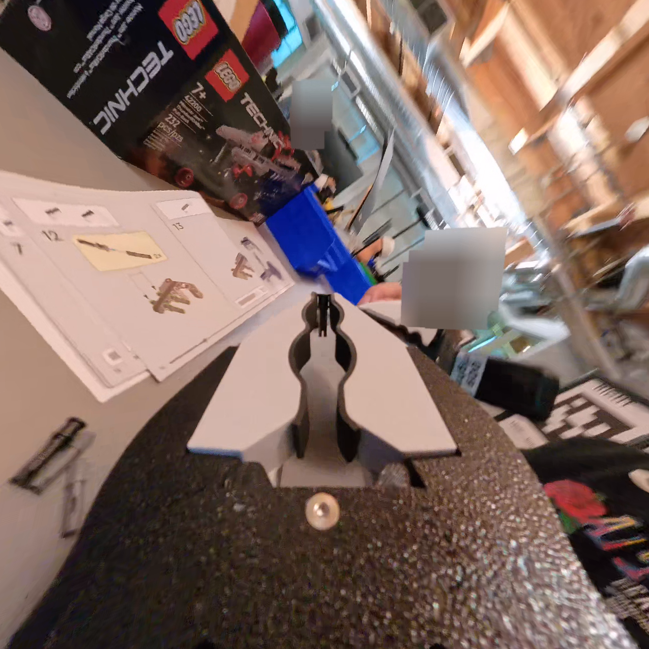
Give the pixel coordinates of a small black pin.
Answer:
(322,316)

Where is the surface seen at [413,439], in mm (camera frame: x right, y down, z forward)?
(22, 28, 67)

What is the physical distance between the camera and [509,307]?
4.74 m

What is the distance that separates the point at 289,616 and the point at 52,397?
0.13m

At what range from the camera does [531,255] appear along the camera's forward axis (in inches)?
144.96

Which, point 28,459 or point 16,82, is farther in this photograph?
point 16,82

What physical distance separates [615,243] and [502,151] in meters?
1.72

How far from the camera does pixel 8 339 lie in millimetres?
109

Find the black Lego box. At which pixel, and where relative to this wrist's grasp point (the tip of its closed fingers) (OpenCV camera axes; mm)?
[158,88], offset (-133, -174, 65)

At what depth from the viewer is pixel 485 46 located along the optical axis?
10.738ft

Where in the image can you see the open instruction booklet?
[140, 273]

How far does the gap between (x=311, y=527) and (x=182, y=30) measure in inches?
12.33

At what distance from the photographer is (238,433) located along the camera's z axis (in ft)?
0.22

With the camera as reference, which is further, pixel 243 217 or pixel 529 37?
pixel 529 37

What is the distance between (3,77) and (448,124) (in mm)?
5370

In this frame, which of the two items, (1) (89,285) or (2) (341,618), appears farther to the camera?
(1) (89,285)

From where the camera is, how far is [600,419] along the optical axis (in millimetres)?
620

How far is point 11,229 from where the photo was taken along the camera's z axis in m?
0.13

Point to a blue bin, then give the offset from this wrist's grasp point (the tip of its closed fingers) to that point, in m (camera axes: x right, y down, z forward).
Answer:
(309, 239), offset (-0.030, -0.152, 0.379)

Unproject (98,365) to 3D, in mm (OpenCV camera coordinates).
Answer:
(-110, 20, 133)

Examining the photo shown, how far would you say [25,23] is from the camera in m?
0.19
